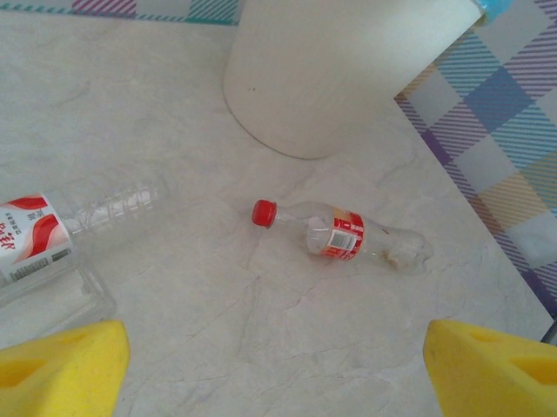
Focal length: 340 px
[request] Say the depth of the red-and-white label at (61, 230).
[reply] about 26.6 cm
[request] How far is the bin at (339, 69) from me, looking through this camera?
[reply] about 36.6 cm
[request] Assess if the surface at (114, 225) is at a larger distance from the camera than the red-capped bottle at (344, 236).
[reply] no
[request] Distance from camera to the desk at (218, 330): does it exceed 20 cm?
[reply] yes
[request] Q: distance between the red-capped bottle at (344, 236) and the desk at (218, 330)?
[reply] about 17.2 cm
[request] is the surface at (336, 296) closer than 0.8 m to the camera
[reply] yes
